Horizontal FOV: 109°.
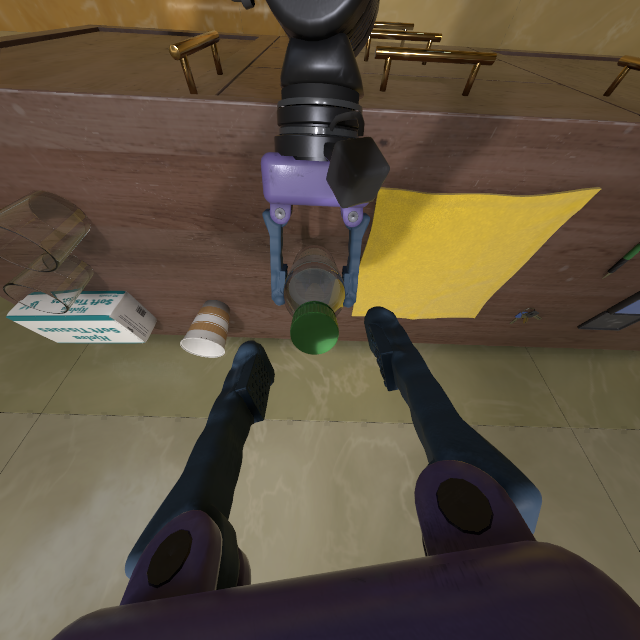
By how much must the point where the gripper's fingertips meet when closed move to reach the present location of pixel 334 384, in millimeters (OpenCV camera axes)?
(42, 162, 490)

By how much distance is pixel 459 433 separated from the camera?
0.193 feet

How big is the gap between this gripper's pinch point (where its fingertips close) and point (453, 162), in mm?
320

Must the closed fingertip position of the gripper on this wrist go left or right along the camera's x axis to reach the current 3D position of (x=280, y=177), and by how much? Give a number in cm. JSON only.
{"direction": "left", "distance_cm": 2.8}

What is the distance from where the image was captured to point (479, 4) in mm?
706

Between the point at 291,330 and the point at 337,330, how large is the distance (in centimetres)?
3.0

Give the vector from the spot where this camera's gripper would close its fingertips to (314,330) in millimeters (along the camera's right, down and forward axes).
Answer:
(-2, -9, 15)

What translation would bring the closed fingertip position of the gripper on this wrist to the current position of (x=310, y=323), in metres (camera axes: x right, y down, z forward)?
(-0.004, -0.013, 0.013)

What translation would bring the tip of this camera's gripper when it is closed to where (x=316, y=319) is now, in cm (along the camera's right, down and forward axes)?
(-0.1, -1.6, 1.2)

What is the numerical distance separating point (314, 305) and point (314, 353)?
0.033 metres

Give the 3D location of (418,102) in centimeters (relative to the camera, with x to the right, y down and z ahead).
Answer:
(13.8, -30.5, 31.9)

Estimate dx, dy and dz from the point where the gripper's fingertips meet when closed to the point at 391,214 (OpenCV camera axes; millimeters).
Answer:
(111, -177, 213)

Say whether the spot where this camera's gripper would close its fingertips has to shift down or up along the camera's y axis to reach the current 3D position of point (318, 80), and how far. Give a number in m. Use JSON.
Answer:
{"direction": "up", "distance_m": 0.162}

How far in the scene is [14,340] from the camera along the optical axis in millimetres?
666

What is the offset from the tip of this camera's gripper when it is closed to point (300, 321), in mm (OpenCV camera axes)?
(-11, -15, 12)

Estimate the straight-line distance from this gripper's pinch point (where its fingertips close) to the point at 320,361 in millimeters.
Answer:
538

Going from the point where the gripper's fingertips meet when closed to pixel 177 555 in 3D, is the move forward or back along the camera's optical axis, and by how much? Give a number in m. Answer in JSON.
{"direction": "back", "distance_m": 0.085}

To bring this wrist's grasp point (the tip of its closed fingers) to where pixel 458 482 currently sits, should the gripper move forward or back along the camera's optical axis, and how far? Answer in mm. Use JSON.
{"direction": "back", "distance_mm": 87}

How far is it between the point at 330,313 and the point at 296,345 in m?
0.032

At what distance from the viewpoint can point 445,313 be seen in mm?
551
